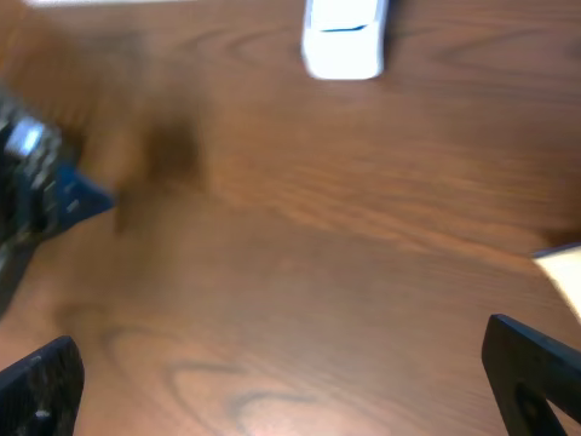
Prompt: camera to the spot at (427, 200) distance pls
In mm, please.
Response: 438 millimeters

Prompt: From this vantage point, how far off is the spot at (430, 120), in mm?
Response: 467 millimeters

Prompt: How far into the scene is the spot at (180, 73), counting from the camera, in mm?
Response: 627 millimeters

